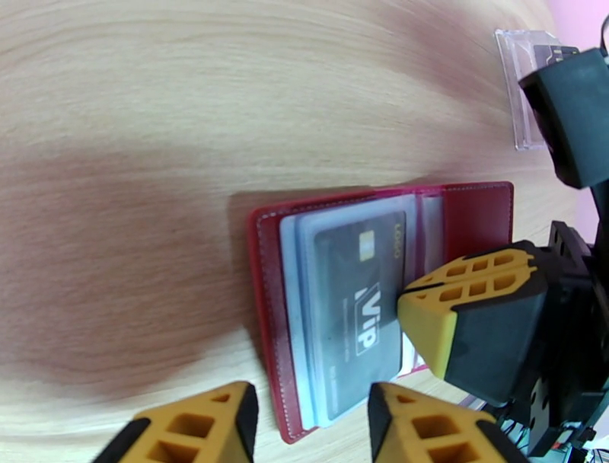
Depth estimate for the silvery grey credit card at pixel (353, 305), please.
12.3 centimeters
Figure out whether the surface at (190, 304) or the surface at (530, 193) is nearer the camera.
the surface at (190, 304)
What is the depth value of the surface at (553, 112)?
7.0 centimeters
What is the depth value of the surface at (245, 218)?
10.6 centimeters
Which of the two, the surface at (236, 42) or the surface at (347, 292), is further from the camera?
the surface at (347, 292)
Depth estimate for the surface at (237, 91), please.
9.7 centimeters
